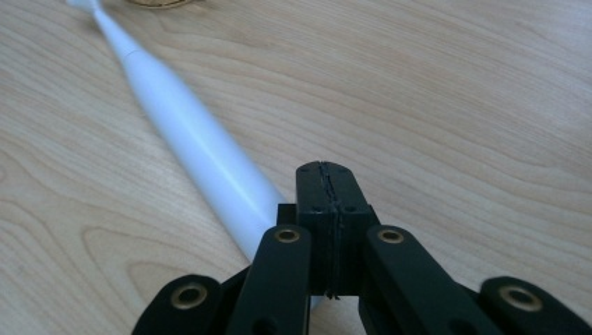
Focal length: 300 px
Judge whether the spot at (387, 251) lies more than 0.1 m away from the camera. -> no
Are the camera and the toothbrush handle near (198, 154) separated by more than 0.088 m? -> yes
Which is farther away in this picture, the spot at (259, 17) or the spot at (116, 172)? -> the spot at (259, 17)
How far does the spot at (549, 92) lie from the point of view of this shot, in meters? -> about 0.160 m
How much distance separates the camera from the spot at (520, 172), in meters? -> about 0.140 m
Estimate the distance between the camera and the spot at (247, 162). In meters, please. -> about 0.135 m
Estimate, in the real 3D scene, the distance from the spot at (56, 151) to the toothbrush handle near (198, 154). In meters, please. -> about 0.078 m
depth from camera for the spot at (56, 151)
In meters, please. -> about 0.150 m
